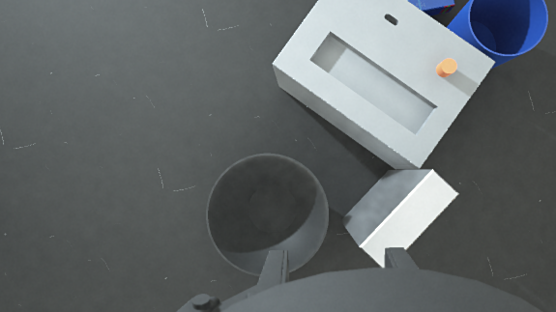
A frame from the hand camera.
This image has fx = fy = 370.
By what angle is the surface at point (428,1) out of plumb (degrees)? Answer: 90
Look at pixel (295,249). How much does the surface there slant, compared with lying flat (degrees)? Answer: 60
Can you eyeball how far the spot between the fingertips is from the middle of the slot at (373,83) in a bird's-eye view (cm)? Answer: 10.9
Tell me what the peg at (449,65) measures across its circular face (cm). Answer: 1.1
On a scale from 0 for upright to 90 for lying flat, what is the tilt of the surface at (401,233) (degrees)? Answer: 90
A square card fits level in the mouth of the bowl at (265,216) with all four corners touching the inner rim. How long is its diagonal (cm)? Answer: 9.7
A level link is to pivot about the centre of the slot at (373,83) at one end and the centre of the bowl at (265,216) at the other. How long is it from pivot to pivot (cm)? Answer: 13.1
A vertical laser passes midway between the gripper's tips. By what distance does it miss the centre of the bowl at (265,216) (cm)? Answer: 4.2
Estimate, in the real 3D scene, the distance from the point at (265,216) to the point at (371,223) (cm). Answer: 13.0
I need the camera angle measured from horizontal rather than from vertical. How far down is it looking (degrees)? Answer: 85
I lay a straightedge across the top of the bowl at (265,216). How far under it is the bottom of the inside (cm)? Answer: 4.8
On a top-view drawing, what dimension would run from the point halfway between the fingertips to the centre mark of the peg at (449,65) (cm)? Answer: 14.5
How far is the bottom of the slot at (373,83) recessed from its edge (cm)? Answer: 0.8
